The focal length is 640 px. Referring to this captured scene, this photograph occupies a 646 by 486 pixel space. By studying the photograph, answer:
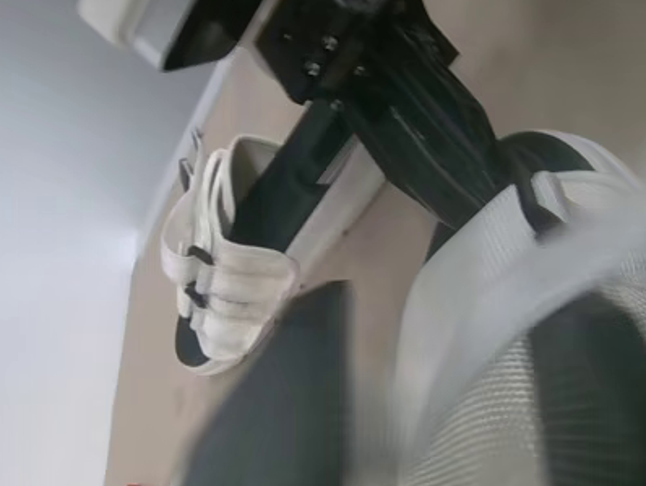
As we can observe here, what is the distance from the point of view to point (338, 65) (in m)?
0.20

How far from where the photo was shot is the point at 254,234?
34.9 cm

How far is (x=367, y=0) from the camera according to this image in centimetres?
19.0

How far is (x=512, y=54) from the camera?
0.26 meters

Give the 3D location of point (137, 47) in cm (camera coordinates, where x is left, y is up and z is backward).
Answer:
(4.9, 5.1, -17.6)

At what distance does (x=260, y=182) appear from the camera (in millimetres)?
346

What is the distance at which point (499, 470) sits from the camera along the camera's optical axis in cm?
12.2

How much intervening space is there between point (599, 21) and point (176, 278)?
0.25 metres

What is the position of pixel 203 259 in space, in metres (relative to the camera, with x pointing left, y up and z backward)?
(0.064, -0.009, -0.355)

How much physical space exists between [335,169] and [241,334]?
120mm

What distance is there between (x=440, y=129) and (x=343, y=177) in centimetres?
13.5

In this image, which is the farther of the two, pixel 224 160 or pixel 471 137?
pixel 224 160

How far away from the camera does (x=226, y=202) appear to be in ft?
1.21

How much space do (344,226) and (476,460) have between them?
0.23m

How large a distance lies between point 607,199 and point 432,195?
51 millimetres

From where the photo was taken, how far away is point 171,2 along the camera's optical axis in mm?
166

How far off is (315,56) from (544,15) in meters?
0.11

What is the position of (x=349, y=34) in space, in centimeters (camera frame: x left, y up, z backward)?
(-0.8, 6.1, -19.0)

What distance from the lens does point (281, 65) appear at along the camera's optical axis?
204 mm
